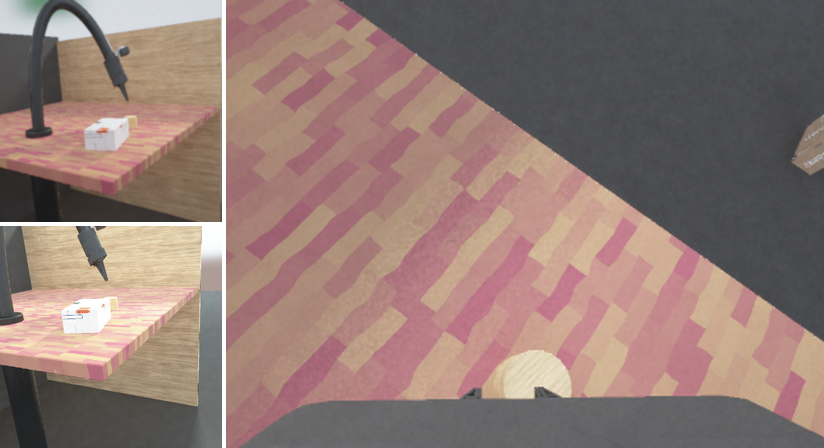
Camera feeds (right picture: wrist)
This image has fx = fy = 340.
depth from camera for the point at (x=404, y=196)
I need it in m. Roughly is fine.
Roughly 0.27 m
Say whether the point at (x=341, y=51) sits closer to the lens than the cylinder located at (x=531, y=375) does. Write 1 for yes and 0 for no.
0
Is the point at (x=344, y=251) more than 0.3 m from where the picture was taken? Write 1 for yes and 0 for no.
0
